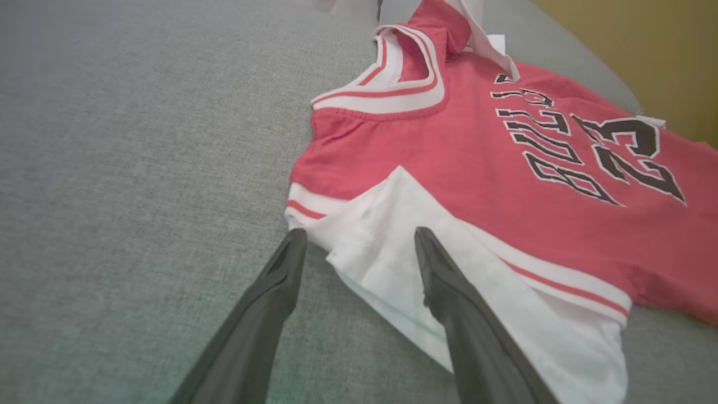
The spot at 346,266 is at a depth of 10.2 centimetres.
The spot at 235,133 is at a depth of 14.0 centimetres.
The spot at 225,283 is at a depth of 10.1 centimetres.
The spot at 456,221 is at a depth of 11.9 centimetres.
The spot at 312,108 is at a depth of 16.6 centimetres.
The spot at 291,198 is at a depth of 12.0 centimetres.
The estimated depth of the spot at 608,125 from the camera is 24.0 centimetres.
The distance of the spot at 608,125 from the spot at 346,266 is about 28.7 centimetres.
